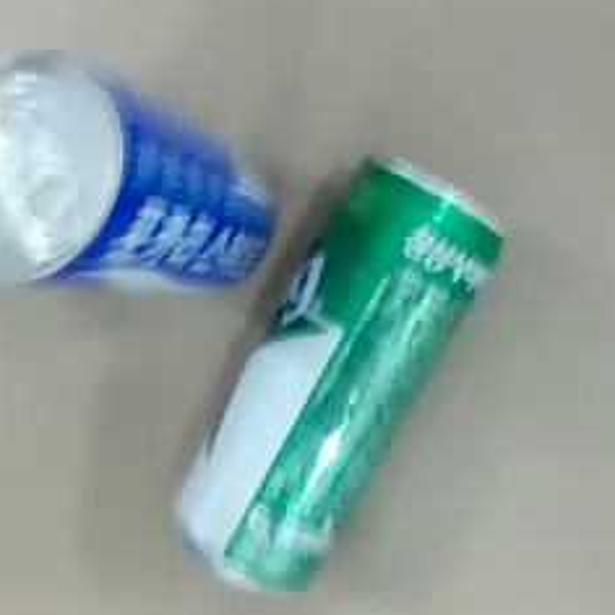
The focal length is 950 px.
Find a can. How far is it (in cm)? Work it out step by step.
Location: (405, 254)
Edges: (219, 575), (444, 184)
Apparent size = sqrt((444 - 219)^2 + (575 - 184)^2) = 451 px
Real size ≈ 13.3 cm
Distance from the camera = focal length * real size / apparent size = 950 * 13.3 / 451 = 28.0 cm
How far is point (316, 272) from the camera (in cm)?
27.3
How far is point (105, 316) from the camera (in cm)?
33.1
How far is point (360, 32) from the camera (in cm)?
30.7
